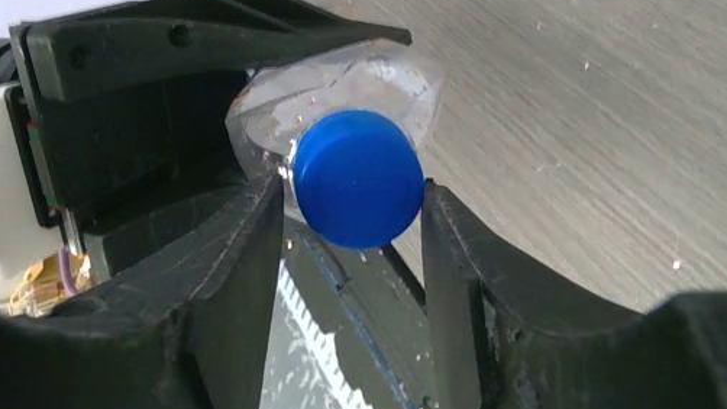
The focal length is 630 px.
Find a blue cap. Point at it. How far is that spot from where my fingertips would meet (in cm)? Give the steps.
Where the fingertips would meet: pixel (348, 190), depth ≈ 14.9 cm
Blue cap: pixel (359, 179), depth ≈ 14.1 cm
Ahead = object depth - fingertip depth = 14.1 - 14.9 = -0.8 cm
Right of the fingertips ≈ 0.3 cm
Down from the fingertips ≈ -0.4 cm
Straight-line distance = √(ahead² + right² + down²) = √((-0.8)² + 0.3² + (-0.4)²) = 0.9 cm
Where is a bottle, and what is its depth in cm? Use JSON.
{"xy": [329, 121], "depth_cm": 14.6}
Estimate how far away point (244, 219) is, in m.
0.111
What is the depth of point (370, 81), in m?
0.217
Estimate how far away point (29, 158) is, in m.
0.201
